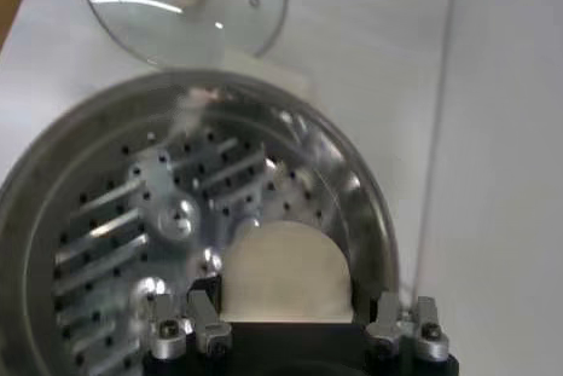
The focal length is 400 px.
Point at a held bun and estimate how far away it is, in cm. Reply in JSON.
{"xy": [286, 270], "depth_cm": 21.2}
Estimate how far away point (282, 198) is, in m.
0.371
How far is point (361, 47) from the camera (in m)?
0.604
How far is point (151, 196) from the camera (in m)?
0.346
